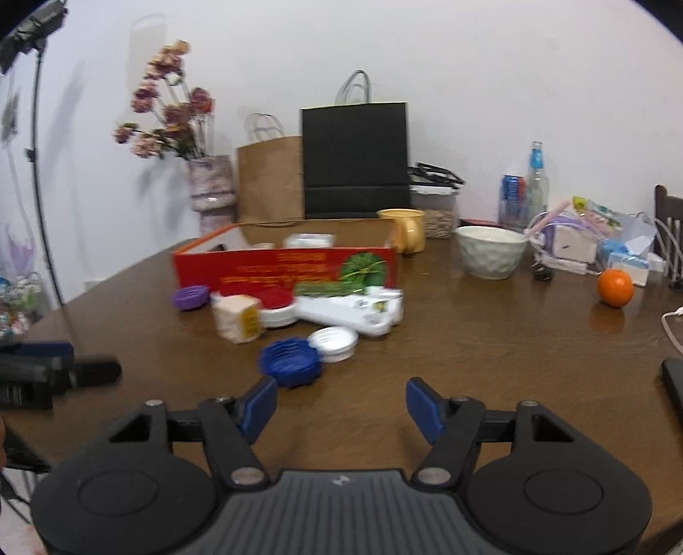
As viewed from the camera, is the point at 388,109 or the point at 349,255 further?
the point at 388,109

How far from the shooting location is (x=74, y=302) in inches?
19.11

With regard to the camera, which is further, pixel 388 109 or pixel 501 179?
pixel 501 179

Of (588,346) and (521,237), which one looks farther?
(521,237)

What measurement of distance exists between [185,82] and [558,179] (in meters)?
1.157

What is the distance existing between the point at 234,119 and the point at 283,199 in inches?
12.42

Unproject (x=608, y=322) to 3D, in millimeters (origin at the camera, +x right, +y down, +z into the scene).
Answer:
(363, 20, 321)

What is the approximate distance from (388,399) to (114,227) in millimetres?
1284

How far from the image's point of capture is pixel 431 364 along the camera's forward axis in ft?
0.930

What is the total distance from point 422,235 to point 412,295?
0.765ft

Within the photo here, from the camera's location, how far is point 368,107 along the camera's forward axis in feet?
2.025

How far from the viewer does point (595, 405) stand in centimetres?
20.0

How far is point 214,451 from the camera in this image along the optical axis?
0.065 m

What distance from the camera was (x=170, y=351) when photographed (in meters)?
0.319

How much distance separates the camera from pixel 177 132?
2.056ft

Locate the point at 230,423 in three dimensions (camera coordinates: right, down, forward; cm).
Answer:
(-3.0, 3.1, 7.8)

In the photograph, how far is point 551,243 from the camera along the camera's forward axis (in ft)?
1.675
